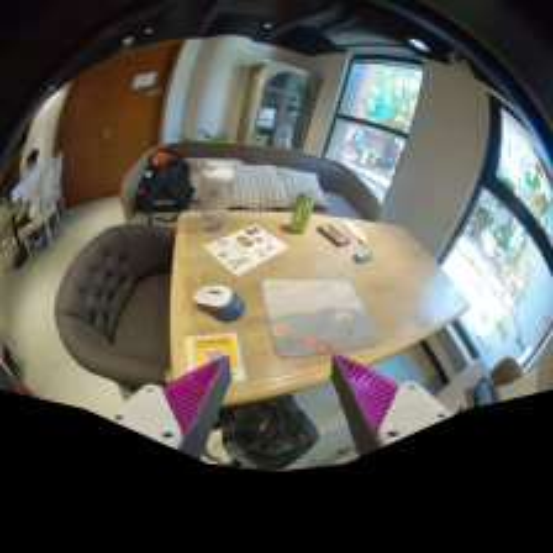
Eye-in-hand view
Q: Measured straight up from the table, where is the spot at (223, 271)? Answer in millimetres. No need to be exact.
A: ~0 mm
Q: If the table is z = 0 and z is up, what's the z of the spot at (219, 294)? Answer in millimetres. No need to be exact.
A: ~35 mm
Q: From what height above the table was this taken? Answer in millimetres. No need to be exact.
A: ~379 mm
